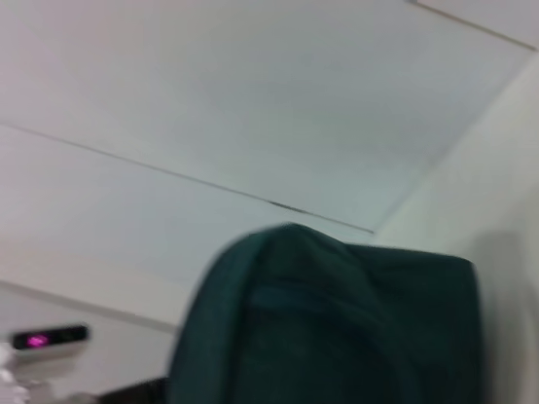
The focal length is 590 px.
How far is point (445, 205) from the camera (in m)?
0.61
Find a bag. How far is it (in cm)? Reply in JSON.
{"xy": [322, 350], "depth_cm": 33.2}
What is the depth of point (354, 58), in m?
0.55
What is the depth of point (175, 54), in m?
0.58
